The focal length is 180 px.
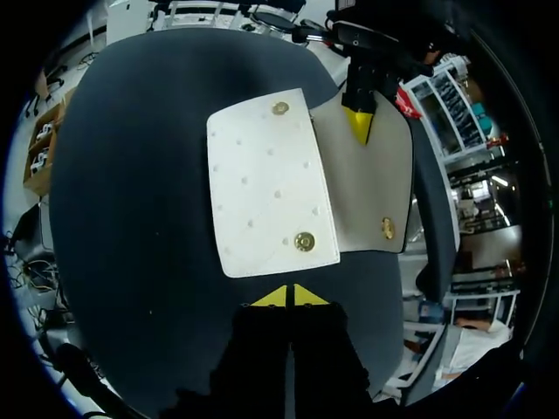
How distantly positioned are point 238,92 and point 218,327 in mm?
380

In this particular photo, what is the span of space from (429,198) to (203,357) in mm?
1044

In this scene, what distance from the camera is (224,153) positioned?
191 millimetres

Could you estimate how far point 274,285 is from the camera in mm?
250

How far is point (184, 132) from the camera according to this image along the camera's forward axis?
0.217m

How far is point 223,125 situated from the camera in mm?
196

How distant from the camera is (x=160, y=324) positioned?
158mm

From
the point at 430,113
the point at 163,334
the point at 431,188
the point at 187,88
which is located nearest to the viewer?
the point at 163,334

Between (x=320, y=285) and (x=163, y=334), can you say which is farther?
(x=320, y=285)

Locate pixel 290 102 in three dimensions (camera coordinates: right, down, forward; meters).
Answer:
(0.001, -0.133, 0.187)

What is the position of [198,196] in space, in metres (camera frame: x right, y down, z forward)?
(-0.118, -0.025, 0.218)

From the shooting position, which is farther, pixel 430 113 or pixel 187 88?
pixel 430 113

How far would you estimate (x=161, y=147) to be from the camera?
0.197 meters

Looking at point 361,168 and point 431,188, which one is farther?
point 431,188

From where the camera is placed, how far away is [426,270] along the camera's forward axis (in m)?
0.849

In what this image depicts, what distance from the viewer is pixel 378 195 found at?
16.4cm

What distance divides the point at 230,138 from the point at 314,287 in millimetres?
251

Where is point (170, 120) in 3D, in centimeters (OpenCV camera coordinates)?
(-17.8, -14.3, 20.6)

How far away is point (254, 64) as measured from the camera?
30.9 cm

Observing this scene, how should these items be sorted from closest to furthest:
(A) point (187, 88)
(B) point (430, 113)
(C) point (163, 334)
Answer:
1. (C) point (163, 334)
2. (A) point (187, 88)
3. (B) point (430, 113)

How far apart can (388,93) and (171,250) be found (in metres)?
0.288

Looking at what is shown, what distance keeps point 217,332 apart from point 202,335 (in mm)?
21

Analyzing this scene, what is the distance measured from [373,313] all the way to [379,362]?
0.646 ft
